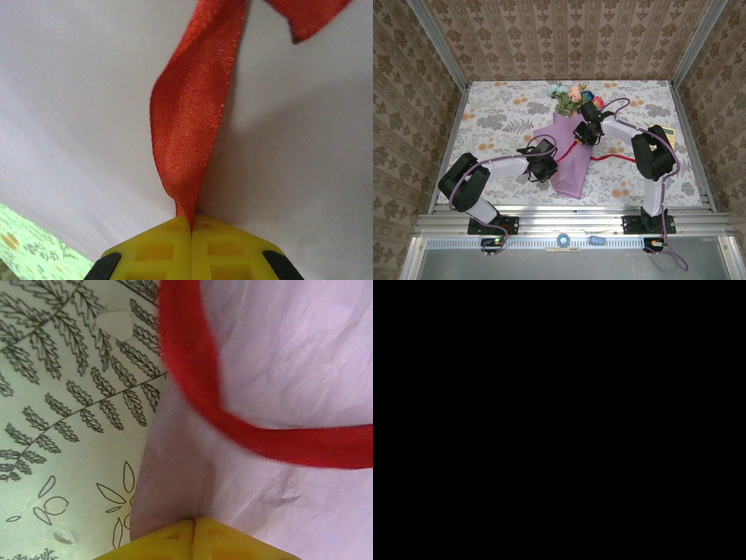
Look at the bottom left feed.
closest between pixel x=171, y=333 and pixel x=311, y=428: pixel x=171, y=333
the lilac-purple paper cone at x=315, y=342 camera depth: 2.9 inches
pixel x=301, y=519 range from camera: 3.9 inches
